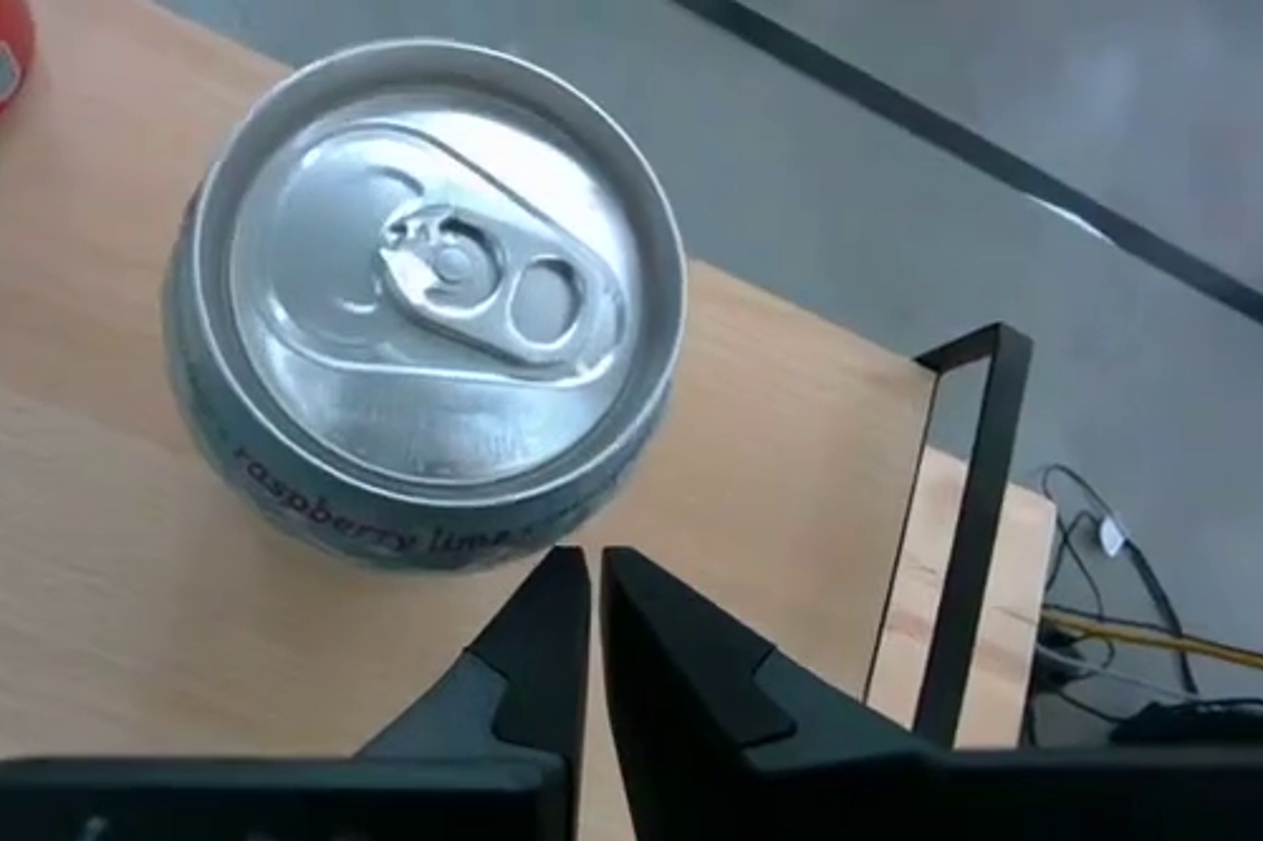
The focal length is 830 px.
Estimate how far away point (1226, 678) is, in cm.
146.9
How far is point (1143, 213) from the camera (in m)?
1.678
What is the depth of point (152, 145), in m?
0.206
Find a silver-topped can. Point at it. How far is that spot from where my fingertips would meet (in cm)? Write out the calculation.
Where the fingertips would meet: at (610, 589), depth ≈ 10.9 cm
Silver-topped can: at (425, 289), depth ≈ 10.4 cm
Forward = object depth − fingertip depth = 10.4 − 10.9 = -0.5 cm
Right of the fingertips ≈ -2.4 cm
Down from the fingertips ≈ -3.9 cm
Total distance = √(forward² + right² + down²) = √((-0.5)² + (-2.4)² + (-3.9)²) = 4.6 cm
